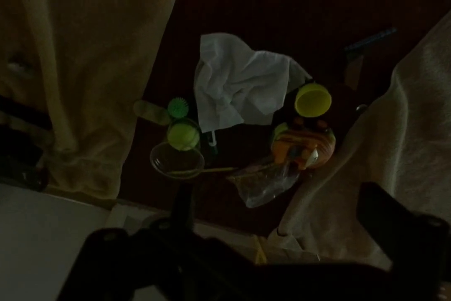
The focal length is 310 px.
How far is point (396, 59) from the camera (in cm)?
47.6
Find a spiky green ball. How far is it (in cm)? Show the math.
Pixel: (178, 107)
Opposite edges: (178, 97), (178, 119)
Apparent size = 119 − 97 = 22 px
Actual size ≈ 3.9 cm
Distance from the camera = focal length × actual size / apparent size = 310 × 3.9 / 22 = 55.0 cm
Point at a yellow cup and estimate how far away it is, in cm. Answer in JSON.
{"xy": [313, 100], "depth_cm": 52.2}
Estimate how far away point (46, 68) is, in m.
0.511
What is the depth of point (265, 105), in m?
0.536
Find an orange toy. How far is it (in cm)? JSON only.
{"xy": [304, 144], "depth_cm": 55.8}
